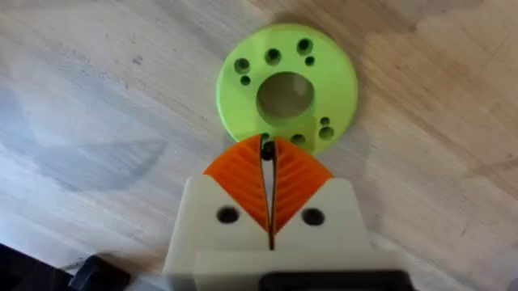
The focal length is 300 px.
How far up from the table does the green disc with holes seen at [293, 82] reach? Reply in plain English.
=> In this pose, the height of the green disc with holes seen at [293, 82] is 20 millimeters.
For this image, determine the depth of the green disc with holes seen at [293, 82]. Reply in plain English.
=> The distance from the camera to the green disc with holes seen at [293, 82] comes out to 200 millimeters.
